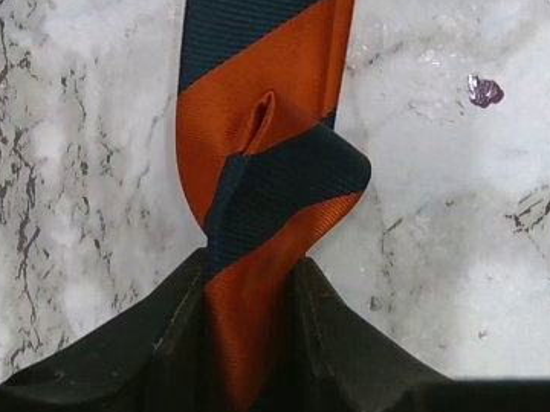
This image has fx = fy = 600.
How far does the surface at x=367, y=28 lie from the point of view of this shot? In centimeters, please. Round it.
15 cm

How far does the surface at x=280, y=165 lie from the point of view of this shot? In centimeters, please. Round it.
12 cm

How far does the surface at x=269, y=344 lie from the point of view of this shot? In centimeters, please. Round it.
13 cm

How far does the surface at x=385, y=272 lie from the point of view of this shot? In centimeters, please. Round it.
15 cm

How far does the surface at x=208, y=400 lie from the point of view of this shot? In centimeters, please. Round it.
12 cm

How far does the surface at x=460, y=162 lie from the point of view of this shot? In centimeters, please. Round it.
15 cm

